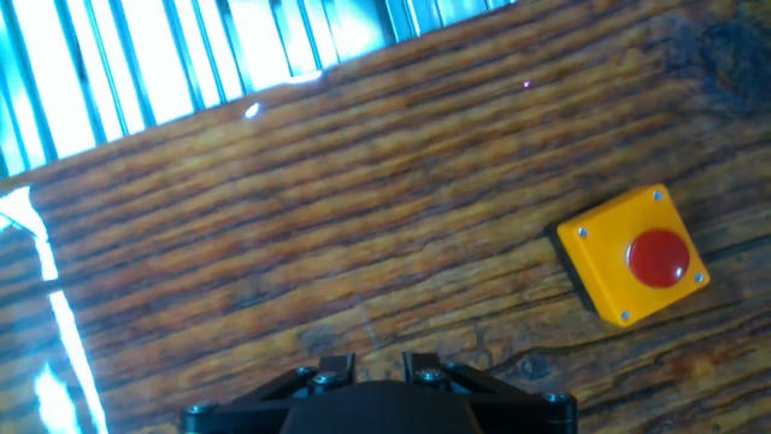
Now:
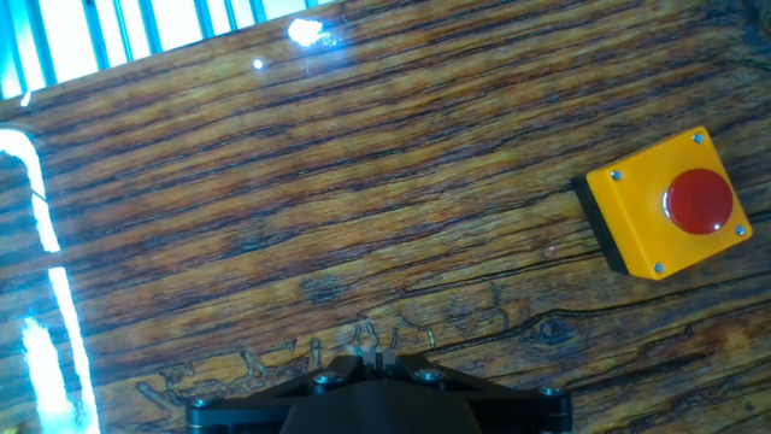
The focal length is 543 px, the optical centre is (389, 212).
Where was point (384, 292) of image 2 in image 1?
[376, 338]
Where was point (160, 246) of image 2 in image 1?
[165, 307]
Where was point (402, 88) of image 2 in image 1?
[384, 149]
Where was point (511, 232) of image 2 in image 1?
[491, 277]
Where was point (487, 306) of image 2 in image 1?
[472, 347]
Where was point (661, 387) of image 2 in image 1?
[634, 415]
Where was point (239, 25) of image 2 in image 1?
[228, 98]
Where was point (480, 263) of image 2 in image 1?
[463, 308]
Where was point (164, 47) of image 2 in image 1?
[158, 121]
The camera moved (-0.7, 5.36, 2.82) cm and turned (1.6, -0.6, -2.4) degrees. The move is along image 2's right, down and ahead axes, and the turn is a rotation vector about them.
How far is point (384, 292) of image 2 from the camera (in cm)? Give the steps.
Match in image 1: (376, 338)
Lens distortion: small
With the camera's turn undone = (376, 338) rotated by (-1.6, 0.6, 2.4) degrees = (376, 354)
Disparity in y = 354 - 292 = 62 px
Pixels from centre = 354 - 212 = 142 px
Depth = (focal length * move down - pixels from centre * move ahead) / disparity = (543 * 5.36 - 142 * 2.82) / 62 = (2910.48 - 400.44) / 62 = 2510.04 / 62 = 40.5 cm
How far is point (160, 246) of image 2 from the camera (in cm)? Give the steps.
Match in image 1: (165, 307)
Lens distortion: small
With the camera's turn undone = (165, 307) rotated by (-1.6, 0.6, 2.4) degrees = (166, 313)
Disparity in y = 313 - 246 = 67 px
Pixels from centre = 313 - 212 = 101 px
Depth = (focal length * move down - pixels from centre * move ahead) / disparity = (543 * 5.36 - 101 * 2.82) / 67 = (2910.48 - 284.82) / 67 = 2625.66 / 67 = 39.2 cm
